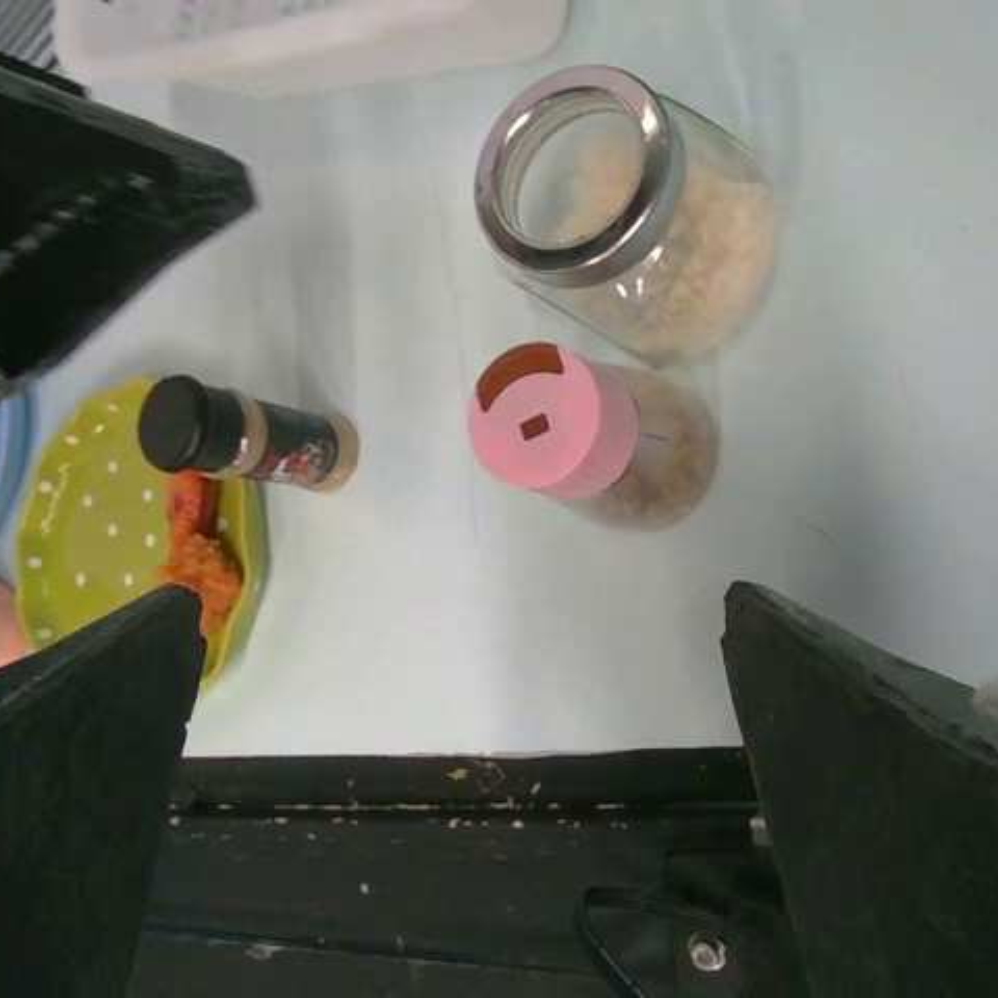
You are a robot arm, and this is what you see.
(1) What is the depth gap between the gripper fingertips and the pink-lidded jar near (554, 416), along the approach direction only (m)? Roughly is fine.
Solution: 0.12
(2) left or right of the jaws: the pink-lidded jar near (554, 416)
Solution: right
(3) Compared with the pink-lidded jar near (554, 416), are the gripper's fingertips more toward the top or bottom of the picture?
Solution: bottom
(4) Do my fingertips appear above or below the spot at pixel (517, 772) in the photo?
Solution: above
